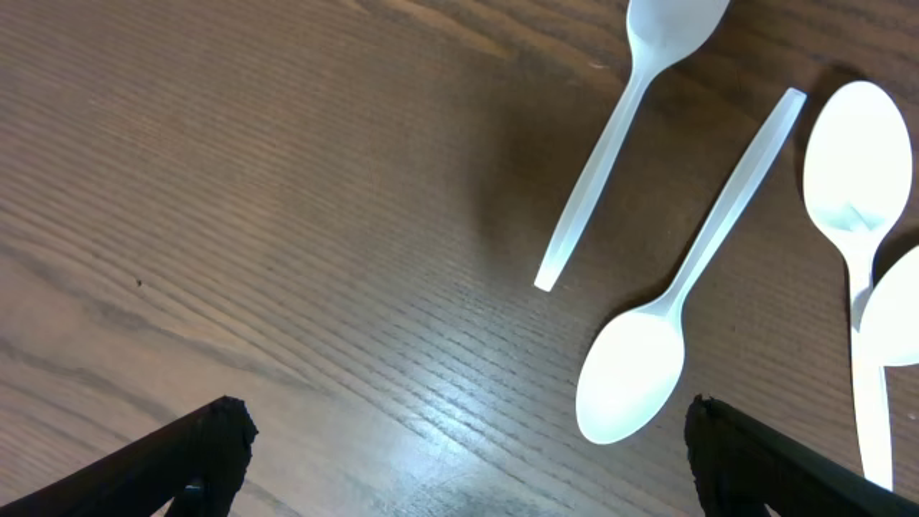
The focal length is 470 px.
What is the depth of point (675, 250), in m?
0.201
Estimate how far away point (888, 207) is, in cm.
18.0
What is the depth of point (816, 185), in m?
0.183
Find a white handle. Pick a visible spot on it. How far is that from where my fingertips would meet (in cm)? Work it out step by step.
Where the fingertips would meet: at (458, 424), depth ≈ 9.5 cm
White handle: at (751, 170), depth ≈ 19.5 cm
Ahead = object depth - fingertip depth = 19.5 - 9.5 = 10.0 cm
Right of the fingertips ≈ 12.2 cm
Down from the fingertips ≈ -7.1 cm
Distance = sqrt(ahead^2 + right^2 + down^2) = sqrt(10.0^2 + 12.2^2 + (-7.1)^2) = 17.3 cm
